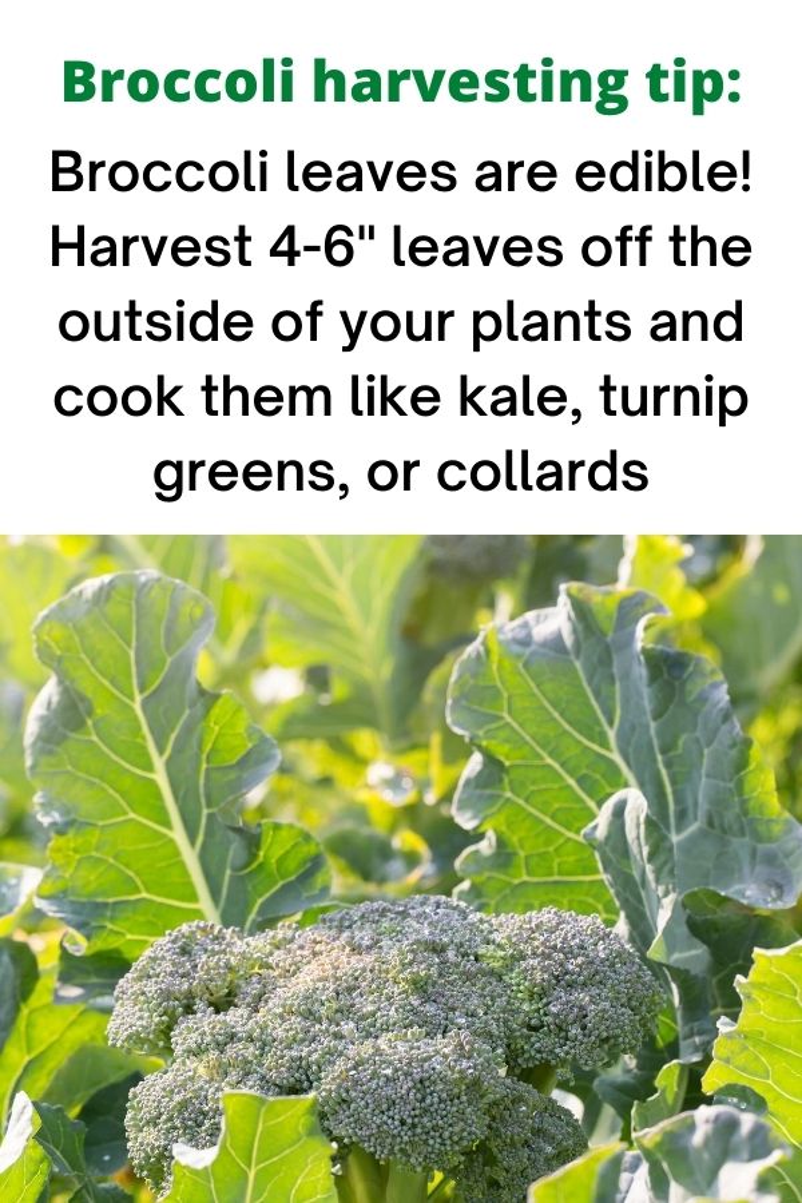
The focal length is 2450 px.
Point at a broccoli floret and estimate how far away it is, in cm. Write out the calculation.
Location: (574, 991)
Endpoints: (513, 914), (622, 1052)
Apparent size = √((622 − 513)² + (1052 − 914)²) = 176 px
True size ≈ 5.0 cm
Distance from the camera = focal length × true size ÷ apparent size = 2450 × 5.0 ÷ 176 = 69.6 cm
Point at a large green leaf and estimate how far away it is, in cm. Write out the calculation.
Location: (153, 774)
Endpoints: (91, 582), (195, 916)
Apparent size = √((195 − 91)² + (916 − 582)²) = 350 px
True size ≈ 11.6 cm
Distance from the camera = focal length × true size ÷ apparent size = 2450 × 11.6 ÷ 350 = 81.2 cm
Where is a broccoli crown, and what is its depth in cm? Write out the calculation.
Location: (378, 1028)
Endpoints: (118, 1044), (655, 1008)
Apparent size = √((655 − 118)² + (1044 − 1008)²) = 538 px
True size ≈ 15.2 cm
Distance from the camera = focal length × true size ÷ apparent size = 2450 × 15.2 ÷ 538 = 69.2 cm
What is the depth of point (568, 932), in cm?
71.4
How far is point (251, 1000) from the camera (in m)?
0.700
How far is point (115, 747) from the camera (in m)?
0.815
